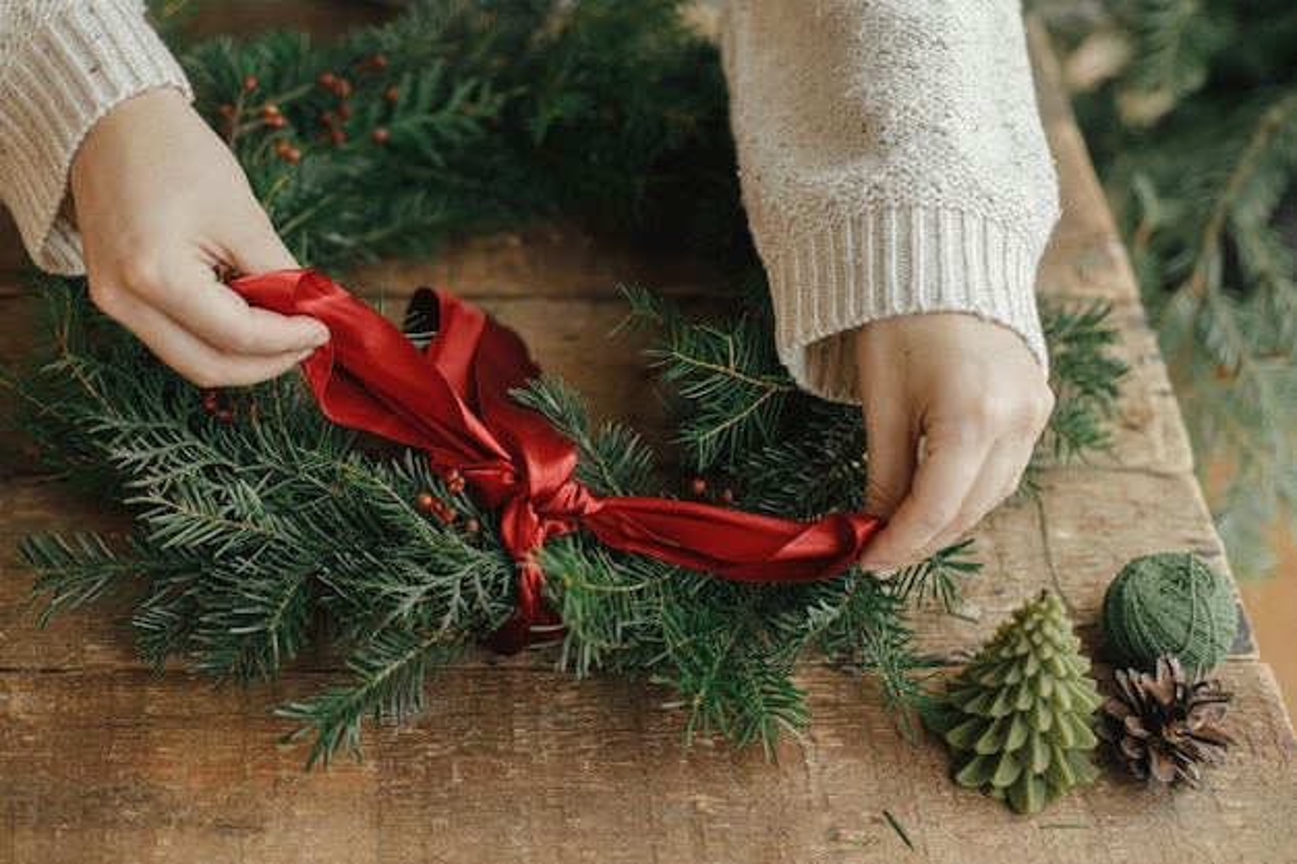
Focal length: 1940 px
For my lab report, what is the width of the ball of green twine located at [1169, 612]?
Something like 5.8 centimeters.
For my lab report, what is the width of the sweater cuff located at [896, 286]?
Something like 10.7 centimeters.
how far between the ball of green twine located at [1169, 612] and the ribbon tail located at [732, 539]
That's roughly 19.3 centimeters.
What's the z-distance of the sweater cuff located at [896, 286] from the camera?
That's 76.3 centimeters.
